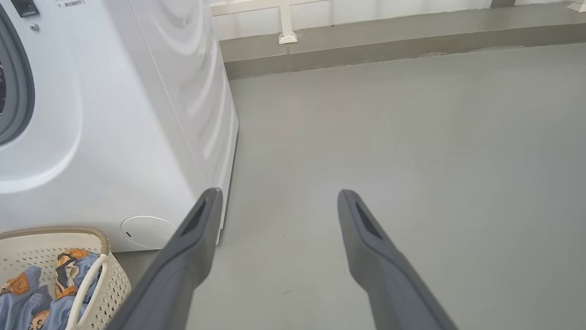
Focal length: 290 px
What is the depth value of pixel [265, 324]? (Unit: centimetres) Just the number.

45.8

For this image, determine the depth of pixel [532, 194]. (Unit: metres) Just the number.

0.585

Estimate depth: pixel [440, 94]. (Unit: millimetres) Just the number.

869

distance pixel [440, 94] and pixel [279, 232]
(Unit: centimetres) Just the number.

62.8

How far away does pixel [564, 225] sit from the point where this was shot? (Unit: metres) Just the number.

0.531

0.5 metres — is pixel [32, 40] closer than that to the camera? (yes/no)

Yes.

